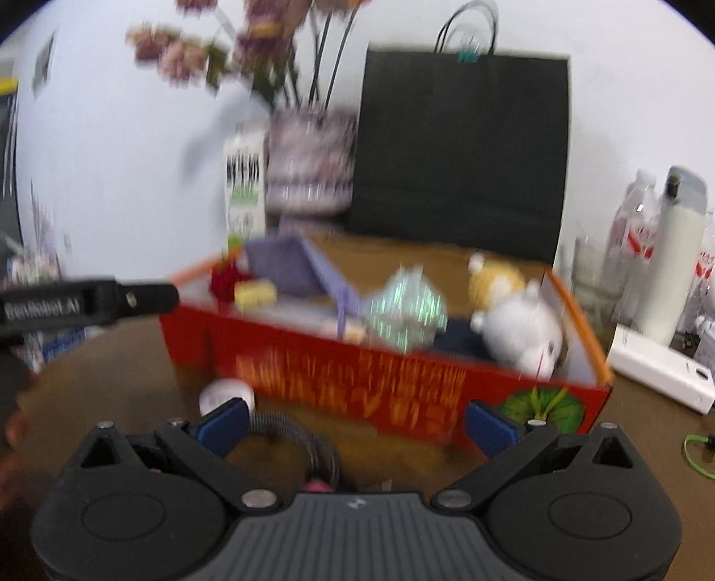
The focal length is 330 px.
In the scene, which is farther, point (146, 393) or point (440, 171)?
point (440, 171)

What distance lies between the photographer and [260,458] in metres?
0.188

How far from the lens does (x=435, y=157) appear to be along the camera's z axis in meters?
0.347

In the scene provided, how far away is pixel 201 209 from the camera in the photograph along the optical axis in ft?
2.117

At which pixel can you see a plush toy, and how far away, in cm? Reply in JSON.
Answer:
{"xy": [523, 322], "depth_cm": 19.3}

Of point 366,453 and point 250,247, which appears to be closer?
point 366,453

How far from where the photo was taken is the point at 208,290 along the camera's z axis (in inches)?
11.20

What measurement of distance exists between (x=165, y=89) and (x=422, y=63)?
0.639 m

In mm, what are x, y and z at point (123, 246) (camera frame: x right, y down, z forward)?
(-729, -234, 821)

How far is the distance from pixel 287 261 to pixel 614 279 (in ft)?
1.204

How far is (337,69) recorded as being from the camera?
0.417 meters

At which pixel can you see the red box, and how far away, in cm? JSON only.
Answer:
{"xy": [358, 380], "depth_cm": 19.3}

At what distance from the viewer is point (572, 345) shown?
0.217 meters

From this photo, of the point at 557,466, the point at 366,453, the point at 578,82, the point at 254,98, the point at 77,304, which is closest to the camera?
the point at 557,466

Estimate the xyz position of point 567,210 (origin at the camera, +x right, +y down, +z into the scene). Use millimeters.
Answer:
(306, -163, 398)

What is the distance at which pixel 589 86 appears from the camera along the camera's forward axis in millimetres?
297

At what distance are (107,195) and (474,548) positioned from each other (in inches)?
45.88

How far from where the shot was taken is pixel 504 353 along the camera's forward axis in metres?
0.199

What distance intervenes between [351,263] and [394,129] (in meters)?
0.179

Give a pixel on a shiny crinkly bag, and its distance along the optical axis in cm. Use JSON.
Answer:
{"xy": [409, 309], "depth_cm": 23.4}
